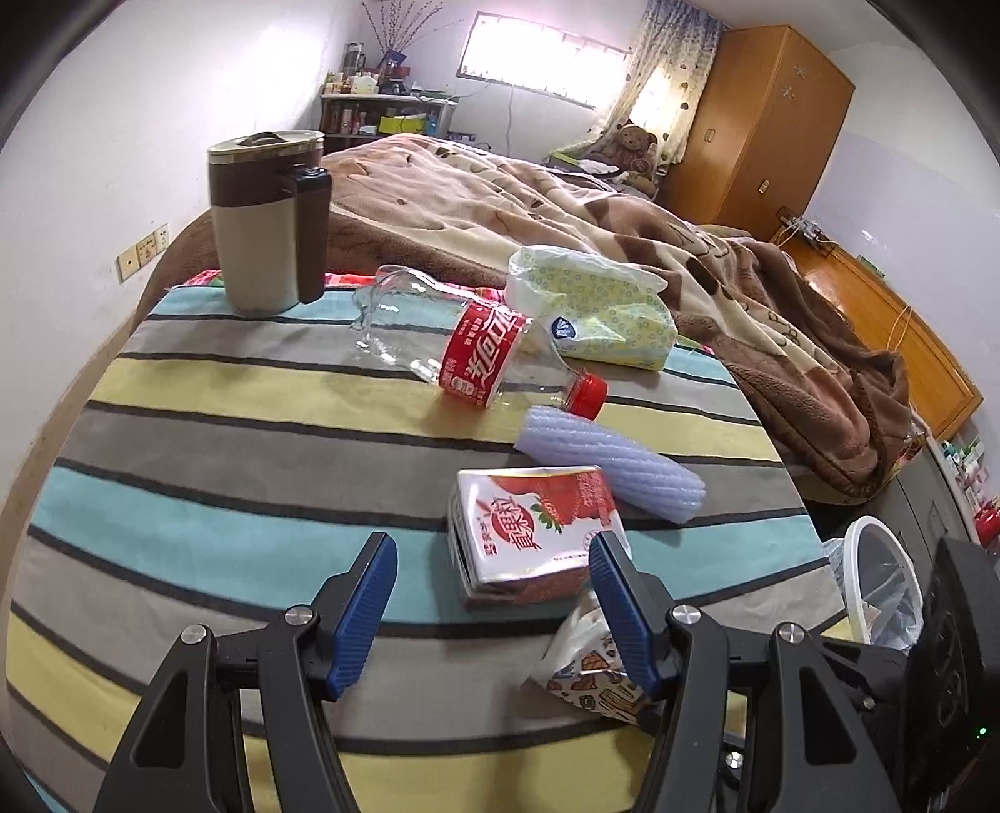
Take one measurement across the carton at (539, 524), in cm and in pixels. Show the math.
Physical size ~ 5.7 cm
Endpoints: (537, 468), (542, 601)
Size in the image = sqrt((542 - 537)**2 + (601 - 468)**2) = 133 px
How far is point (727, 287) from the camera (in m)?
0.768
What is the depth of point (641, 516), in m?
0.209
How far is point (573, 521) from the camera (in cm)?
15.6
